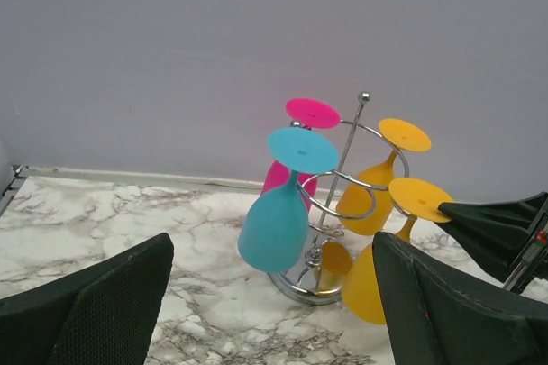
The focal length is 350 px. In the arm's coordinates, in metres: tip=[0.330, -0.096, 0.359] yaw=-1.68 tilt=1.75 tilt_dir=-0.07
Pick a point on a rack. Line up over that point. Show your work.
Rack: at (305, 287)
Where the gripper would land: below the picture
Offset right in the picture ~ 0.099 m
Offset up in the picture ~ 0.218 m
Picture right, in the arm's axes = (cos(yaw), sin(yaw)) = (cos(-1.68), sin(-1.68)) = (-0.109, -0.994)
Picture up, in the arm's axes = (-sin(yaw), cos(yaw)) = (0.994, -0.109)
Move = offset right * picture right + offset up * picture up = 0.099 * (-0.109, -0.994) + 0.218 * (0.994, -0.109) = (0.206, -0.122) m
New position = tip + move = (0.330, -0.096) + (0.206, -0.122) = (0.536, -0.218) m
Length of the move = sqrt(0.206**2 + (-0.122)**2) = 0.239 m
Lined up already (within 0.02 m)? 0.239 >= 0.02, so no
